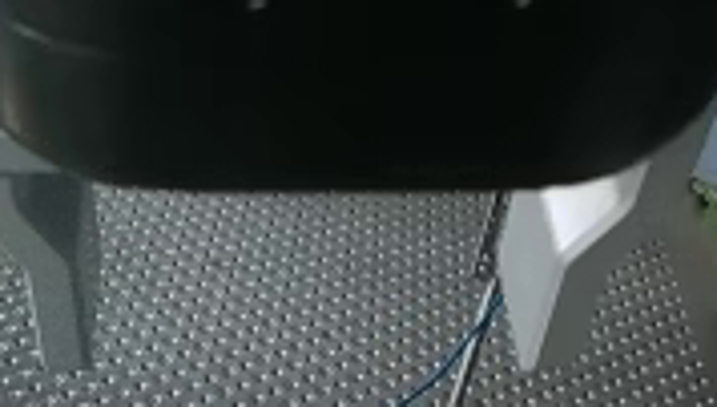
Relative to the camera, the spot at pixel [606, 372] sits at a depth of 83.2 cm.
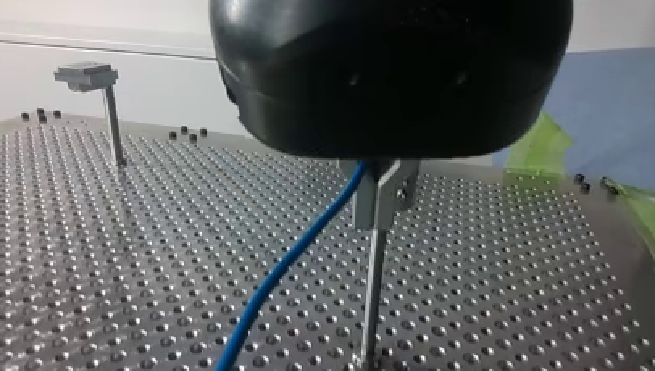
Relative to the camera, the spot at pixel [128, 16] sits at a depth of 144.6 cm.
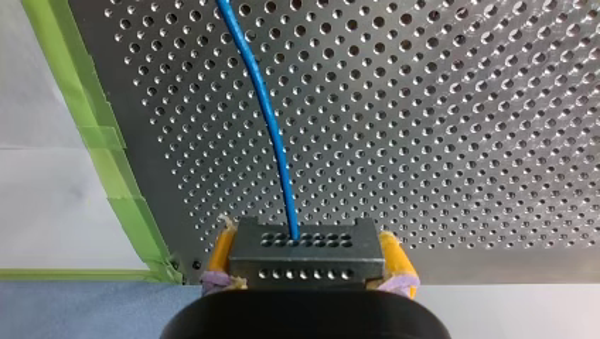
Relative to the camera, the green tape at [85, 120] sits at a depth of 41.1 cm.
